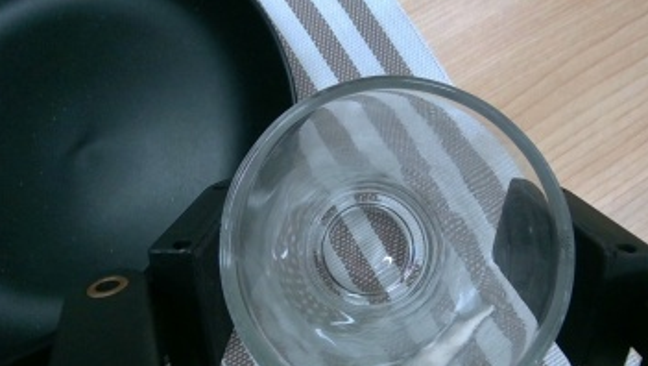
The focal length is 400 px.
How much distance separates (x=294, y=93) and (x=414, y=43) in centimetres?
7.3

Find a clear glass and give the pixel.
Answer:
(396, 246)

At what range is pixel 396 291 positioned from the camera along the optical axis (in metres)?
0.168

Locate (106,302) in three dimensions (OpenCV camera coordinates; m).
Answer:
(-0.036, 0.020, 0.067)

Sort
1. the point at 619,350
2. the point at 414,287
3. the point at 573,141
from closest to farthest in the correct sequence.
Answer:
the point at 619,350, the point at 414,287, the point at 573,141

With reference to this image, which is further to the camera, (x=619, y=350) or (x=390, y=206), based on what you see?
(x=390, y=206)

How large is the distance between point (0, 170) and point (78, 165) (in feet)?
0.119

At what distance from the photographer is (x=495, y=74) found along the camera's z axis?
0.198 m

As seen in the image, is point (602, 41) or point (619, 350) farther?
point (602, 41)

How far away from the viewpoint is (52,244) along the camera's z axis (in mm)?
190

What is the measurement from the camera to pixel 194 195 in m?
0.191

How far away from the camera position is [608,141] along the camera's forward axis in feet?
0.621

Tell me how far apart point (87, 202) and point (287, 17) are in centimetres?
13.3

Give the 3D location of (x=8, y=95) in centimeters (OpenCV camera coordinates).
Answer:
(-15.2, -4.2, 20.1)

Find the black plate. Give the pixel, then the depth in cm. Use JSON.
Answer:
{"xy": [93, 135], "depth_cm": 19.8}

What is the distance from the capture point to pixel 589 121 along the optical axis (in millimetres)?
191

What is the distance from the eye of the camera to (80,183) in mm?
195

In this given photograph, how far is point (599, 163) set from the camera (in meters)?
0.188

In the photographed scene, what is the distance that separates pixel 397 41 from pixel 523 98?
0.227ft
